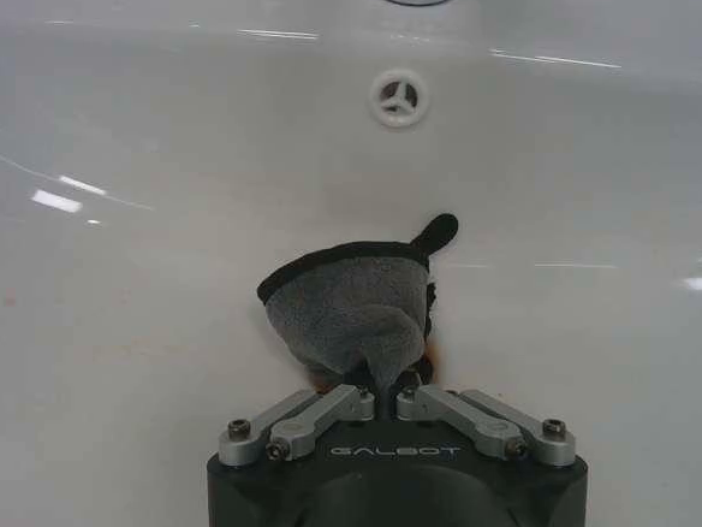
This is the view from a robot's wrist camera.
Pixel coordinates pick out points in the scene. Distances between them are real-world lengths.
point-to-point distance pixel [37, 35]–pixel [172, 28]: 2.5 inches
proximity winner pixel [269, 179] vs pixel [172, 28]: Pixel [172, 28]
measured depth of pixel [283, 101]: 8.8 inches
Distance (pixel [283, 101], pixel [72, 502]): 8.0 inches
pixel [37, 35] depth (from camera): 8.4 inches
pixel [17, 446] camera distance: 8.5 inches
